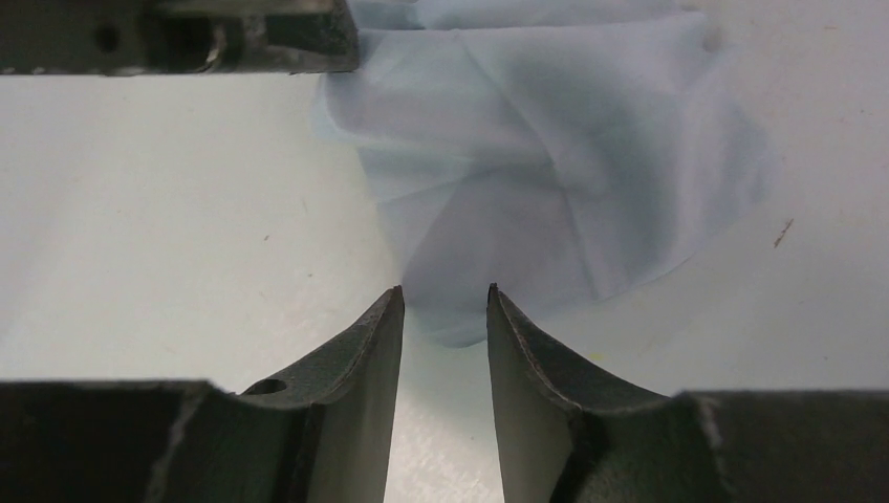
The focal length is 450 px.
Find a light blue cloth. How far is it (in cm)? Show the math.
Position in the image: (563, 149)
Edges: (378, 198), (712, 44)
Apparent size = sqrt((712 - 378)**2 + (198 - 44)**2) = 368 px
Actual size ~ 12.1 cm
Distance = focal length * actual size / apparent size = 450 * 12.1 / 368 = 14.8 cm
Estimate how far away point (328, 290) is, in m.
0.157
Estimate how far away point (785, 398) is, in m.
0.033
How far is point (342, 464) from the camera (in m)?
0.062
